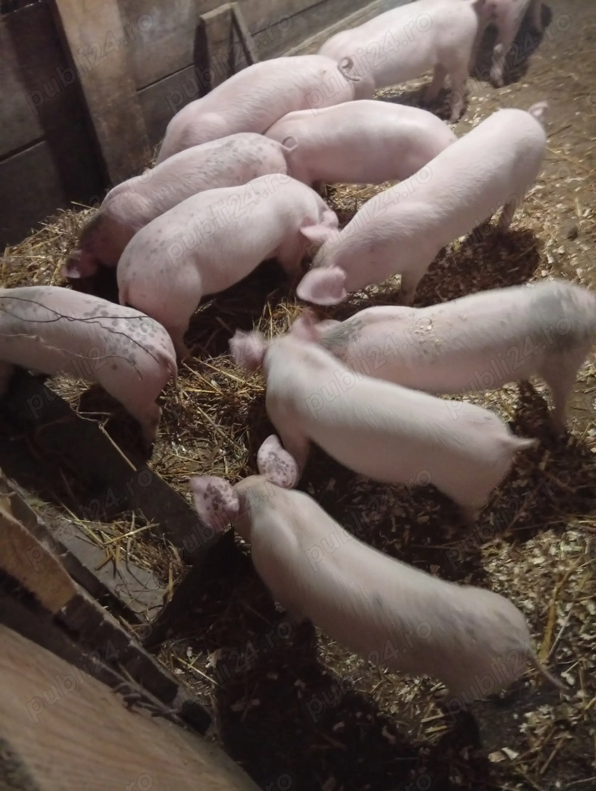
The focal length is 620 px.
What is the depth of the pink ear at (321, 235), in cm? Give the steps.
Endpoints: (303, 235), (338, 230)
True span: about 10.3 cm
Span in pixels = sqrt((338 - 303)^2 + (235 - 230)^2) = 35 px
Distance = focal length * true span / span in pixels = 620 * 10.3 / 35 = 182.5 cm
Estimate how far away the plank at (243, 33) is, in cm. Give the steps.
Endpoints: (233, 3), (255, 63)
True span: about 29.5 cm
Span in pixels = sqrt((255 - 233)^2 + (63 - 3)^2) = 64 px
Distance = focal length * true span / span in pixels = 620 * 29.5 / 64 = 285.8 cm
